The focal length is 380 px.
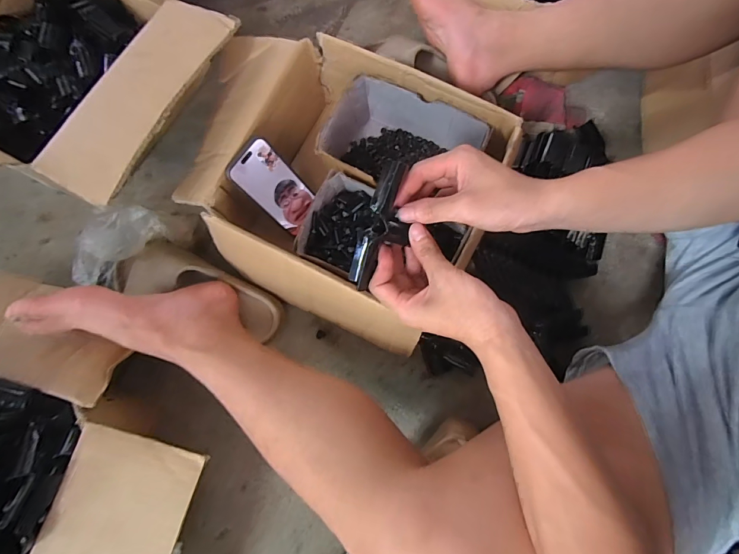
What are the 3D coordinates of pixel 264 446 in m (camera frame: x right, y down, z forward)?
(-0.108, 0.176, 0.415)

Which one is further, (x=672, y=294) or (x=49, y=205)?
(x=49, y=205)

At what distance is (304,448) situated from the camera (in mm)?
387

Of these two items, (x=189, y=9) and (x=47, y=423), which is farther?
(x=189, y=9)

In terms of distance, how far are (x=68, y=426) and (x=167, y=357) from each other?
0.379 ft

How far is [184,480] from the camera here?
0.421 m

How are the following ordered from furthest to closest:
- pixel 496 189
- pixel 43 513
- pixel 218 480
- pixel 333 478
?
pixel 218 480 → pixel 43 513 → pixel 333 478 → pixel 496 189

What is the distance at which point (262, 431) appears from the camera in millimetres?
413

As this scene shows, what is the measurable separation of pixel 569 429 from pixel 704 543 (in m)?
0.179

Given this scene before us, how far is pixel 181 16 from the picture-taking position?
1.731 feet

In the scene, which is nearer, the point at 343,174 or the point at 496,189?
the point at 496,189

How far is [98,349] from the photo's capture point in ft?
1.600

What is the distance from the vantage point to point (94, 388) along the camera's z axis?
1.486 ft

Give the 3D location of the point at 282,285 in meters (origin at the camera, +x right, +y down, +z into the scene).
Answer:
(-0.115, 0.009, 0.523)

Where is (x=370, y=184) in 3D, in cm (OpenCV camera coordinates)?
(0.3, -12.4, 50.4)

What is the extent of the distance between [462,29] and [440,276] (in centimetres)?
42.5

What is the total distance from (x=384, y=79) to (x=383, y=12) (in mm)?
262

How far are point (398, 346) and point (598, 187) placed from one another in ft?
0.993

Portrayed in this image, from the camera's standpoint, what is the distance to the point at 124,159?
474 millimetres

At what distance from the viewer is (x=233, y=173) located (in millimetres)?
484

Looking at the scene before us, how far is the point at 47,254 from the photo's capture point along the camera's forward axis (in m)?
0.628

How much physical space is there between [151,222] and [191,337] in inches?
7.83

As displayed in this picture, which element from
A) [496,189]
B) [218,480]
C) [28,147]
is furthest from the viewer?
[28,147]
